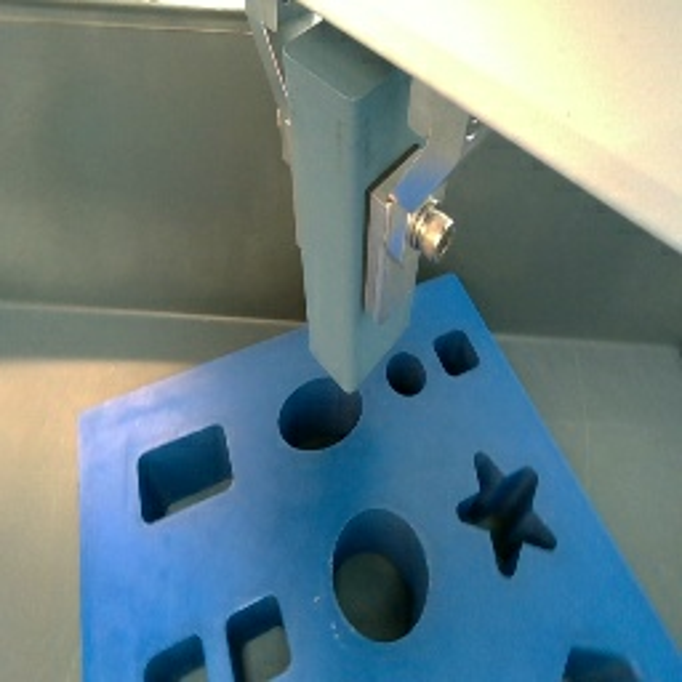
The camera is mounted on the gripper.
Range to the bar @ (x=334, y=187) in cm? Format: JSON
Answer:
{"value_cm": 11.6}
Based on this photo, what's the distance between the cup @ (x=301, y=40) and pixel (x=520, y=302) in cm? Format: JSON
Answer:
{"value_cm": null}
